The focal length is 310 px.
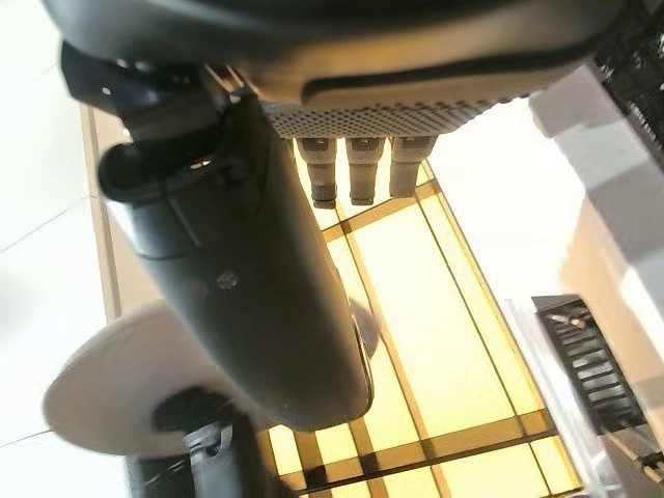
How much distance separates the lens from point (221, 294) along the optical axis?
0.216 feet

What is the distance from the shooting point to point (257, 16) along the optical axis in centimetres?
4.0

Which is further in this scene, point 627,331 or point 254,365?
point 627,331

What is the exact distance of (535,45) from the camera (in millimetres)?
42

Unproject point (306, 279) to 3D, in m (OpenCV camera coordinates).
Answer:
(-0.006, 0.005, 0.073)

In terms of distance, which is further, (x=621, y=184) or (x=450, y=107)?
(x=621, y=184)

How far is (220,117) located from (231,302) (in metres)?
0.037

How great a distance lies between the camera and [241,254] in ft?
0.203

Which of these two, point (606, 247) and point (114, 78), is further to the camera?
point (606, 247)

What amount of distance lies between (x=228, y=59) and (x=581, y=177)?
0.244m

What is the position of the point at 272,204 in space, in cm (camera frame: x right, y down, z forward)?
(-1.2, -1.0, 6.1)

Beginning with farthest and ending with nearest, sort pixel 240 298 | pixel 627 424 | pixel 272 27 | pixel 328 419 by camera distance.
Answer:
pixel 627 424 > pixel 328 419 > pixel 240 298 > pixel 272 27

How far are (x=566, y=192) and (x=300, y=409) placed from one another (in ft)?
0.766

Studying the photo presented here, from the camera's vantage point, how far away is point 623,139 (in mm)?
209

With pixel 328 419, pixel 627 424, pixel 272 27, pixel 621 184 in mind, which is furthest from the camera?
pixel 627 424

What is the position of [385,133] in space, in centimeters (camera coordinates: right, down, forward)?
(1.4, -3.3, 8.3)

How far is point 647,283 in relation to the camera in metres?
0.185

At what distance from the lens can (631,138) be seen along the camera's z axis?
209 millimetres

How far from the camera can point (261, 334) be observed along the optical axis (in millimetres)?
76

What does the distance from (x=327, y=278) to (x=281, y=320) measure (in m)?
0.015

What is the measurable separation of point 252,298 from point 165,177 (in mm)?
29

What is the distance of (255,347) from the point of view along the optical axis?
77 millimetres
